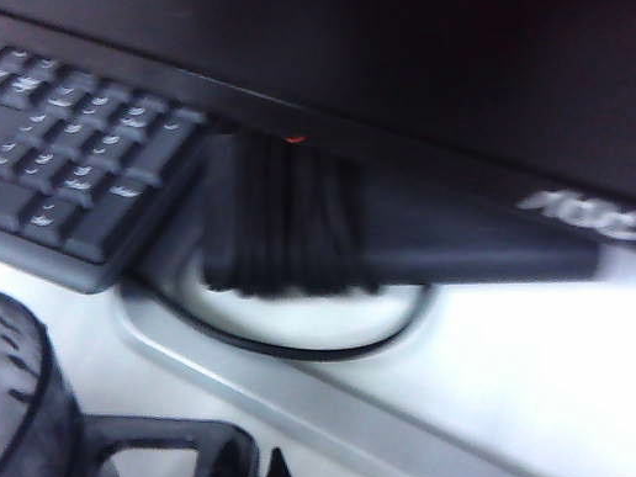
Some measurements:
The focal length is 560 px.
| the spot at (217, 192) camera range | 0.209 m |
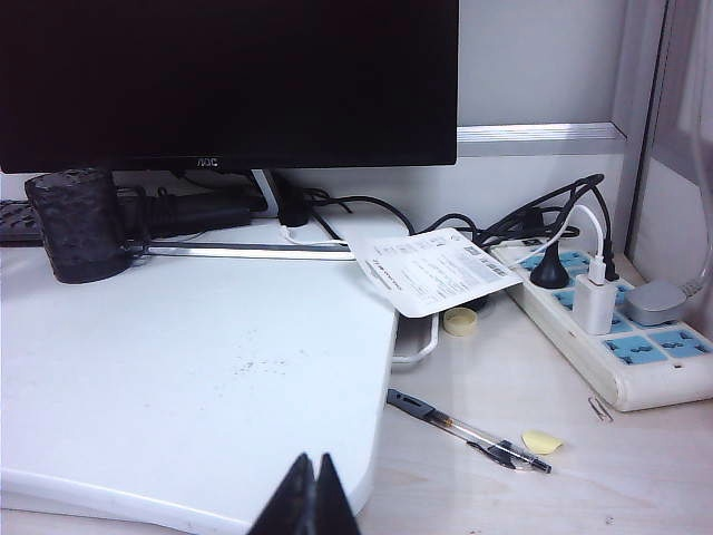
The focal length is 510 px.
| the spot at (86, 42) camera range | 0.524 m |
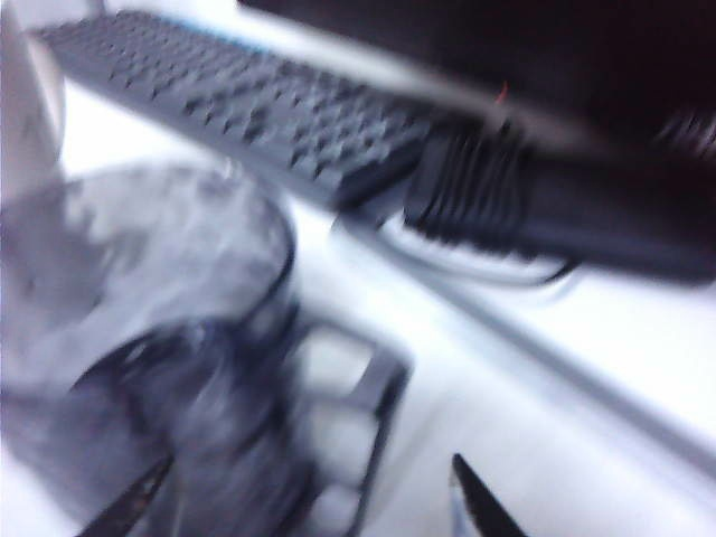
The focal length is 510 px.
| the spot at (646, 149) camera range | 0.181 m |
